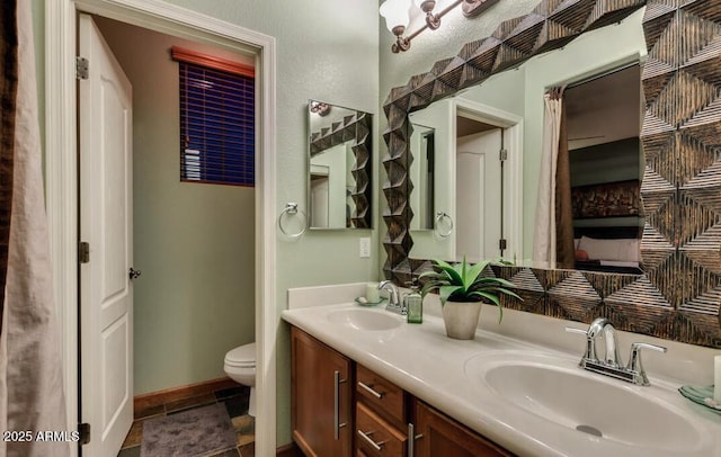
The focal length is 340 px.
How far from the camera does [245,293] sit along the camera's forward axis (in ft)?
8.45

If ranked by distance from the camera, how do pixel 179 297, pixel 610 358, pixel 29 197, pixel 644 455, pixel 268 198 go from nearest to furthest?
pixel 29 197, pixel 644 455, pixel 610 358, pixel 268 198, pixel 179 297

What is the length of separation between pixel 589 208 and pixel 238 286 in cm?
228

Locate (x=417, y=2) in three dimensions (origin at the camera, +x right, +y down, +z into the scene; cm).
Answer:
(27, -107, 159)

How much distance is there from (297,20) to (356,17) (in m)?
0.38

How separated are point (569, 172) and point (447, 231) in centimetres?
57

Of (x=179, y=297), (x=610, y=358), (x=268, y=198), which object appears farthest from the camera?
(x=179, y=297)

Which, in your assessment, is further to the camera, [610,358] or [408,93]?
[408,93]

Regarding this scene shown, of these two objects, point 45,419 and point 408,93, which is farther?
point 408,93

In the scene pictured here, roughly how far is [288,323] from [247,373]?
591 mm

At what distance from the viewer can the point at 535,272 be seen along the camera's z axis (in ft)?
3.83

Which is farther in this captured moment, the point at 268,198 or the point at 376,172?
the point at 376,172

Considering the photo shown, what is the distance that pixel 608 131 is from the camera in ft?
3.43

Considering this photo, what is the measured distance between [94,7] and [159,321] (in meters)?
1.79

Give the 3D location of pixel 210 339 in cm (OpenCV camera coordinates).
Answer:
(-109, 81, 244)

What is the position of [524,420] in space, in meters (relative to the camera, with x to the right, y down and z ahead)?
(0.32, 0.37, 0.65)

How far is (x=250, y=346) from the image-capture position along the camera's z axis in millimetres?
2242

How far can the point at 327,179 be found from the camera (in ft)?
5.81

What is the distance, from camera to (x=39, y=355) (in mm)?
439

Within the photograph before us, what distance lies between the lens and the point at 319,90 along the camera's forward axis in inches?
69.0

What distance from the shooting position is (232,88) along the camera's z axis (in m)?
2.55

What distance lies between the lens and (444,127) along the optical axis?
5.23 feet

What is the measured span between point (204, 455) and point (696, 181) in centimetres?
227
